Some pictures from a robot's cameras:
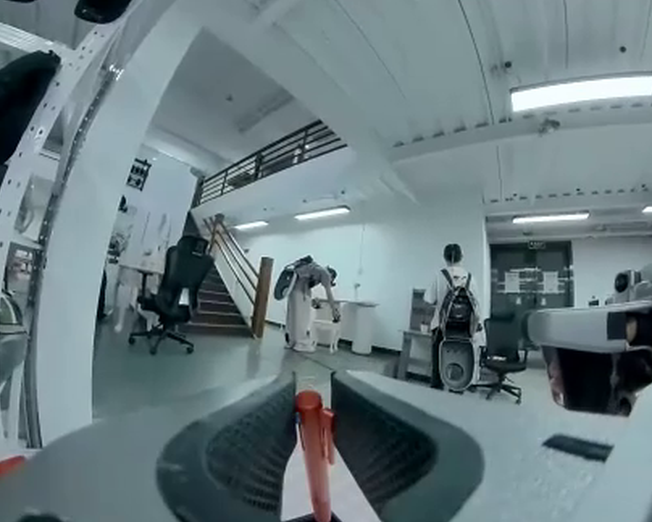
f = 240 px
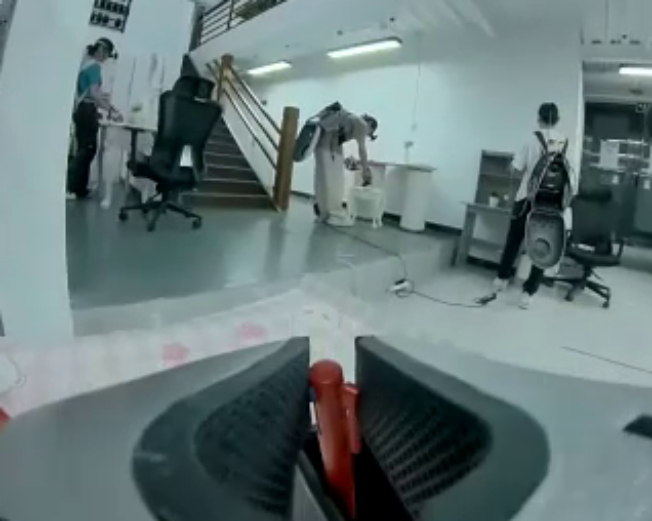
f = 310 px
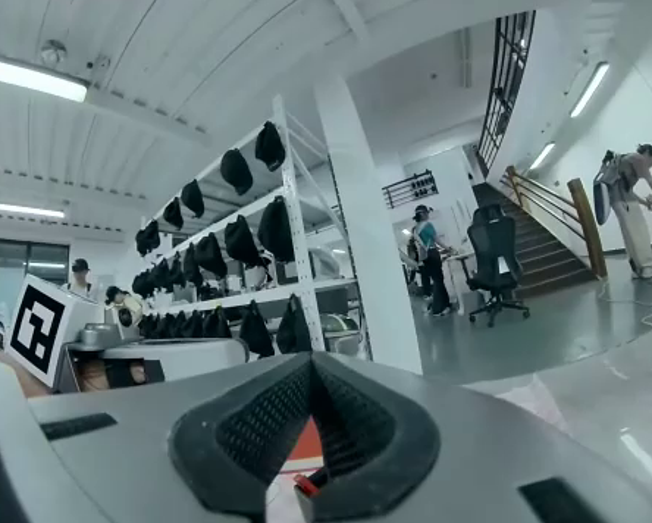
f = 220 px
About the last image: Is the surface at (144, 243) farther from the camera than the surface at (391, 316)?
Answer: Yes
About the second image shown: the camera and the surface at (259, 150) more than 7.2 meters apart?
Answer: No
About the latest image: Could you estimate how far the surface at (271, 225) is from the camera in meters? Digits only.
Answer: 0.85
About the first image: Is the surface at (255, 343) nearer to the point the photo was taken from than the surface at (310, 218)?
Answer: Yes
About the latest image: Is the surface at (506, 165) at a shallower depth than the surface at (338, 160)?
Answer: No
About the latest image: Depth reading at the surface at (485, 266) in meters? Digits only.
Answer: 1.99
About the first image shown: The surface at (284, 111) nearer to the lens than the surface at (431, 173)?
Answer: No
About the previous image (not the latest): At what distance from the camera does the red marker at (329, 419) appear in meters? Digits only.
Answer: 0.11
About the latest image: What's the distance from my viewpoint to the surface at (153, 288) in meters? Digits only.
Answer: 1.59
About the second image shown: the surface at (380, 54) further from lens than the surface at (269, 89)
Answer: No
